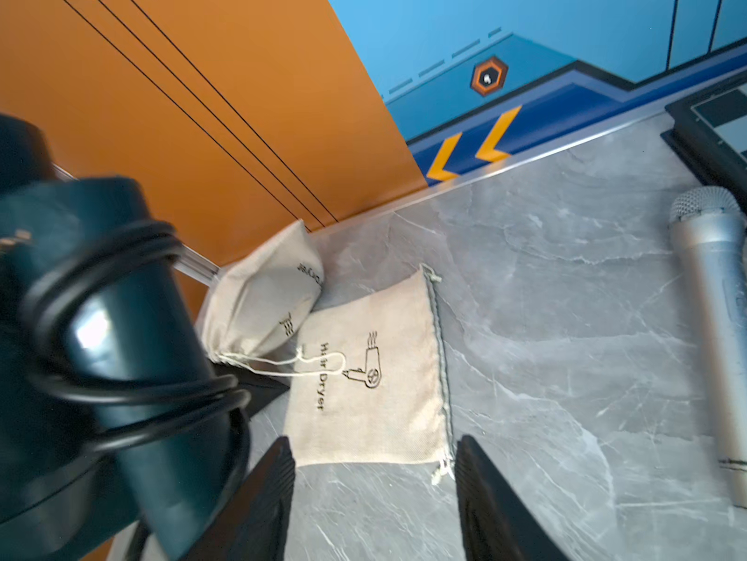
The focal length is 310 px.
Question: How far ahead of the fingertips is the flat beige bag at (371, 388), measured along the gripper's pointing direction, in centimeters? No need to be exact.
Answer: Still 24 cm.

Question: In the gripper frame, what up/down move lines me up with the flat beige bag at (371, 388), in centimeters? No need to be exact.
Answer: Go 22 cm down.

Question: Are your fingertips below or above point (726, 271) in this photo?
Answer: In the photo, the fingertips are below point (726, 271).

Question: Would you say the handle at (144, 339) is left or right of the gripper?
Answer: Left for the handle at (144, 339).

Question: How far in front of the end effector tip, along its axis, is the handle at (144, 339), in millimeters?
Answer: Looks like 13 mm.

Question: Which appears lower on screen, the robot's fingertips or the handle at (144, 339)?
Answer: In the camera image, the robot's fingertips appear lower than the handle at (144, 339).

